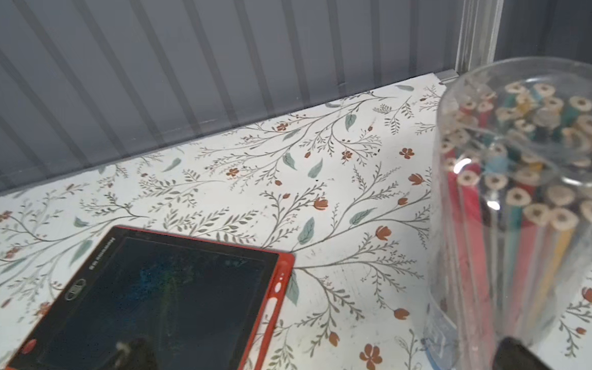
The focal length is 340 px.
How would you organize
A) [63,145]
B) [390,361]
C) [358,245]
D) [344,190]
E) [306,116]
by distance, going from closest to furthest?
[390,361]
[358,245]
[344,190]
[306,116]
[63,145]

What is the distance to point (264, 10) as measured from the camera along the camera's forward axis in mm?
410

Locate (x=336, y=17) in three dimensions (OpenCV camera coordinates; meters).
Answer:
(0.053, -0.202, 0.424)

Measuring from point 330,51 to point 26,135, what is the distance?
41.5 cm

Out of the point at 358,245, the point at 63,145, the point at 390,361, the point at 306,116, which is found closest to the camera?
the point at 390,361

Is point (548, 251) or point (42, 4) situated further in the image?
point (42, 4)

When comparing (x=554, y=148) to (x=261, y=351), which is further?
(x=261, y=351)

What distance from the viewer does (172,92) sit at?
470mm

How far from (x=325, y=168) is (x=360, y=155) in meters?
0.044

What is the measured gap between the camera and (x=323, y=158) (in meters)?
0.409

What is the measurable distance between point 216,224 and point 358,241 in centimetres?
15.4

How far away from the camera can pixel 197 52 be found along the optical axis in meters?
0.436

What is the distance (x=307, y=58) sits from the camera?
458mm

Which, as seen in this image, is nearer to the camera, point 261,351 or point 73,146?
point 261,351

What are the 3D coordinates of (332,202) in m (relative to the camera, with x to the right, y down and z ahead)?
(0.040, 0.016, 0.363)

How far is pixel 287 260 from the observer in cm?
32.6

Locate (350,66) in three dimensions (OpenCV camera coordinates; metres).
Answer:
(0.079, -0.159, 0.473)

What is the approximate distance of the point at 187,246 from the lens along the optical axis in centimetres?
36.1

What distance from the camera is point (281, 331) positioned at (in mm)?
287

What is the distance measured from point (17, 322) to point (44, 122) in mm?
242

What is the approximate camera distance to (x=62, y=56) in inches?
16.61

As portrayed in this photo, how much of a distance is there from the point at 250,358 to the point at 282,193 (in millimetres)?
161

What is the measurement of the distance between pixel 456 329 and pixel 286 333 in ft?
0.477
